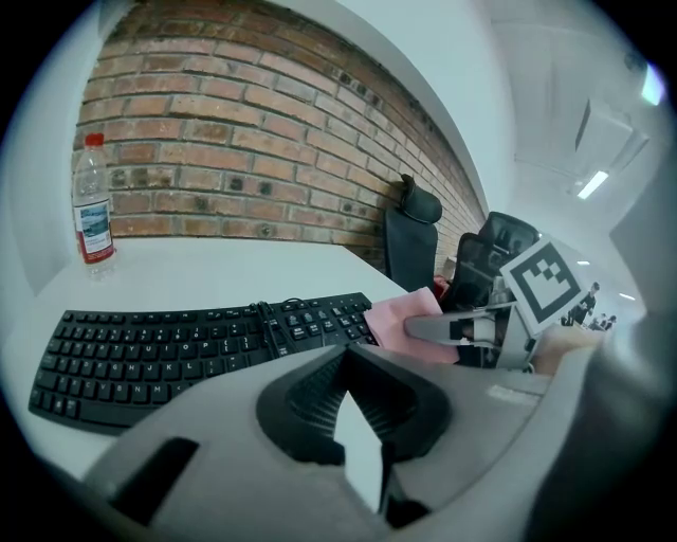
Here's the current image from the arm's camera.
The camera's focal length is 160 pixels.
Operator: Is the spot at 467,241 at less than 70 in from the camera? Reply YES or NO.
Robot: YES.
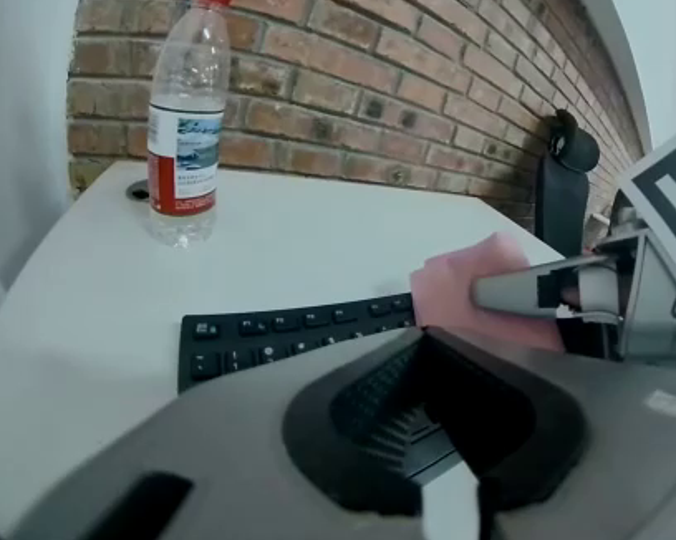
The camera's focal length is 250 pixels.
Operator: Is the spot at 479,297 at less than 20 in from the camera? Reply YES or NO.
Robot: YES.
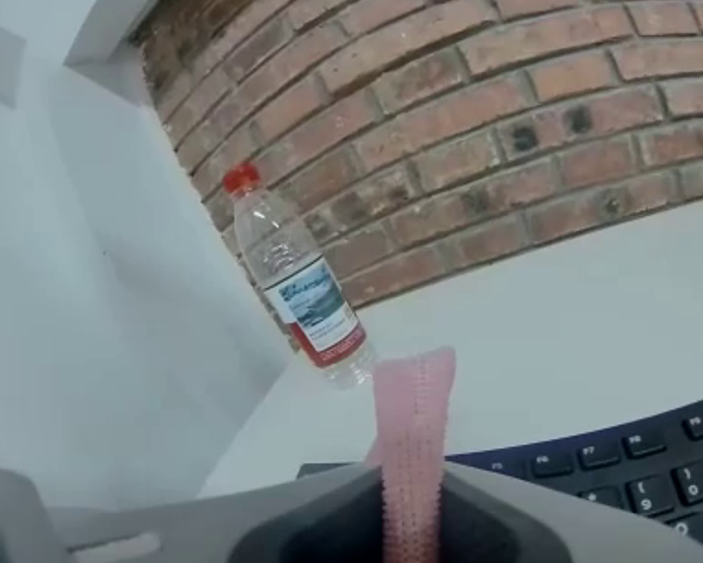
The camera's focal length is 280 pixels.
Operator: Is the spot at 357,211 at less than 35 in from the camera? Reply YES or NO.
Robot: YES.
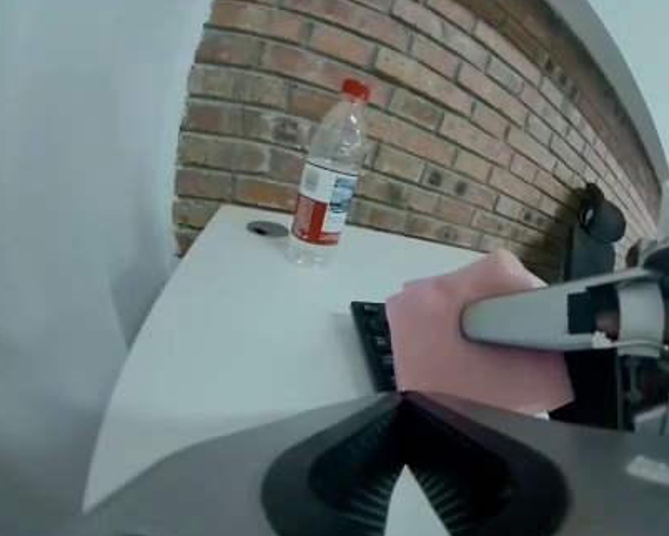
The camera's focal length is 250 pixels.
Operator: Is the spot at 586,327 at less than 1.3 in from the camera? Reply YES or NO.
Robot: NO.
